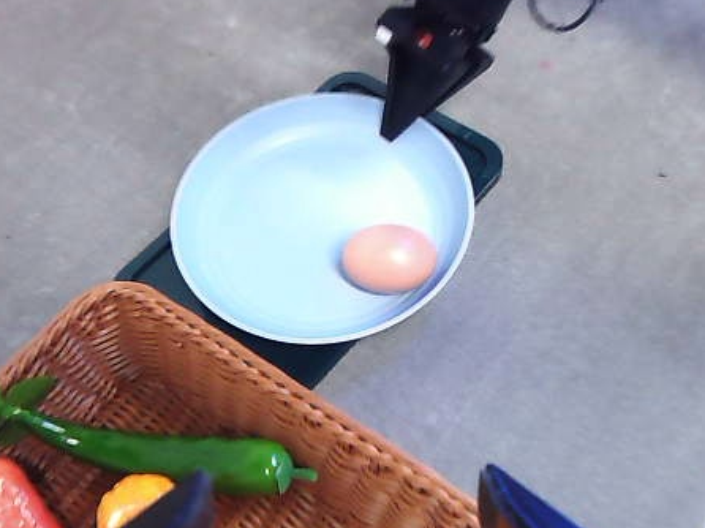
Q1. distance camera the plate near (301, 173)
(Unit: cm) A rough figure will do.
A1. About 55 cm.

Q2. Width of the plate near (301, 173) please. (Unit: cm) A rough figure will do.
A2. About 21 cm.

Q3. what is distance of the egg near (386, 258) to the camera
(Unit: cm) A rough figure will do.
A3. About 46 cm.

